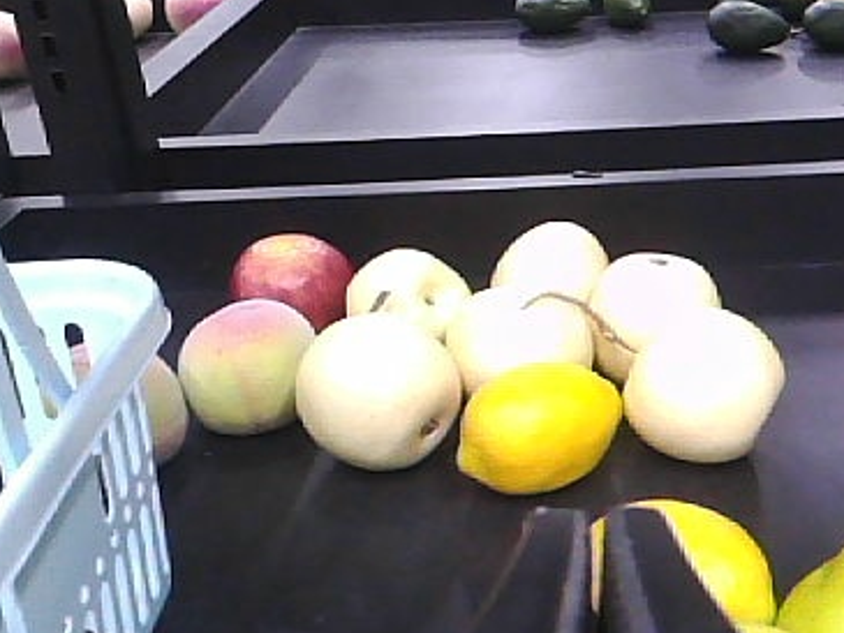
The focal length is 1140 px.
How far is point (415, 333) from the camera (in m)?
0.611
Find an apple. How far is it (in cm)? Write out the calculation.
Pixel: (378, 380)
Edge pixels: (320, 335), (433, 448)
Apparent size = √((433 − 320)² + (448 − 335)²) = 160 px
True size ≈ 8.4 cm
Distance from the camera = focal length × true size ÷ apparent size = 1140 × 8.4 ÷ 160 = 59.9 cm
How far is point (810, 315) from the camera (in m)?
0.765
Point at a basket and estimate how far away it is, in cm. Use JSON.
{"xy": [8, 534], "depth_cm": 33.0}
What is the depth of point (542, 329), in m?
0.633
